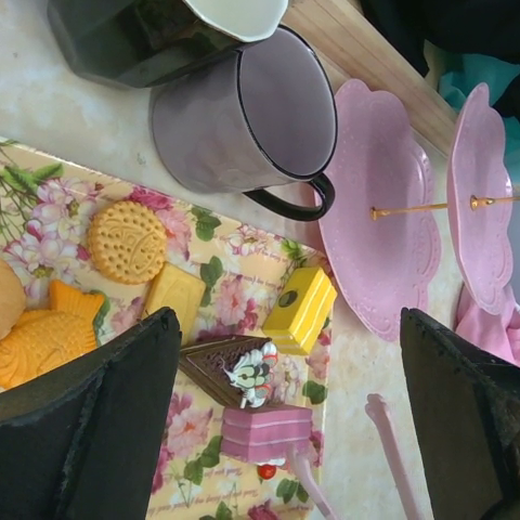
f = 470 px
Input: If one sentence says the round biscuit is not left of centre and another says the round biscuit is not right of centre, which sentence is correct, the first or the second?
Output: the second
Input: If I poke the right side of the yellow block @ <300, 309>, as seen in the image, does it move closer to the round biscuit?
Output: yes
